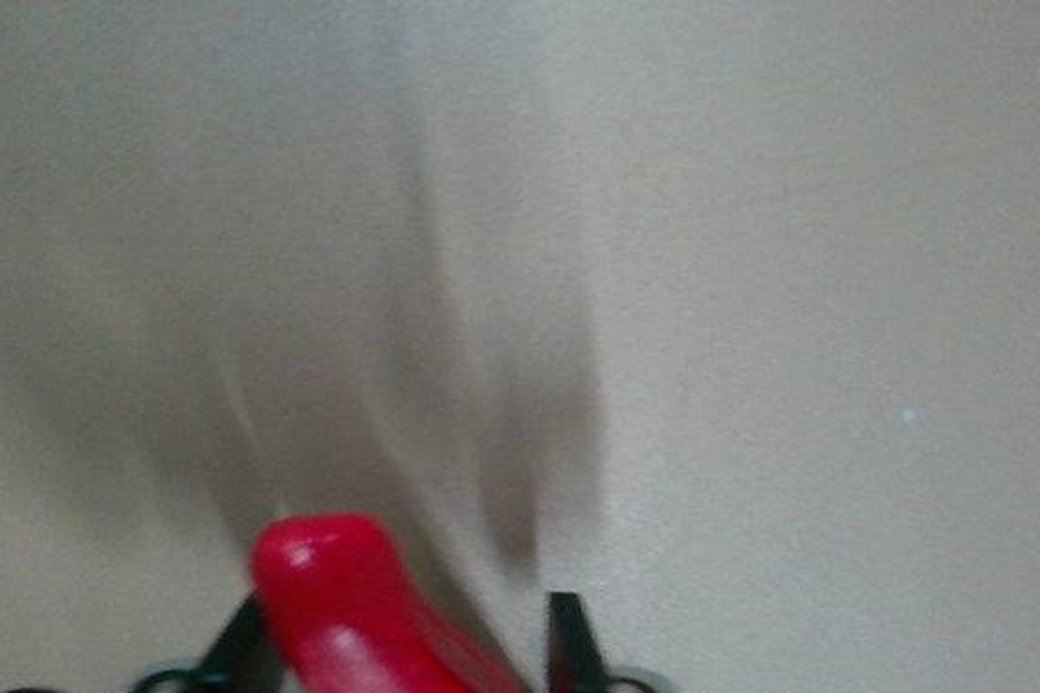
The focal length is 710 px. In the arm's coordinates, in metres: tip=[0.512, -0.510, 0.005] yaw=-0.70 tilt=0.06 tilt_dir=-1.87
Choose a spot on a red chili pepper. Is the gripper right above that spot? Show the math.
Red chili pepper: at (387, 673)
Spot straight below the gripper: (414, 657)
Error right in the picture ≈ -0.003 m
Error up in the picture ≈ 0.014 m (measured in the arm's xy plane; from this camera angle, the point appears below the landing spot)
Picture right, in the arm's axes = (cos(yaw), sin(yaw)) = (cos(-0.70), sin(-0.70)) = (0.765, -0.644)
Picture up, in the arm's axes = (-sin(yaw), cos(yaw)) = (0.644, 0.765)
Move = error right × picture right + error up × picture up = -0.003 × (0.765, -0.644) + 0.014 × (0.644, 0.765) = (0.007, 0.013) m
New position = tip + move = (0.512, -0.510) + (0.007, 0.013) = (0.519, -0.497) m
Distance to move = √(0.007² + 0.013²) = 0.015 m
Lined up (within 0.02 m)? 0.015 < 0.02, so yes
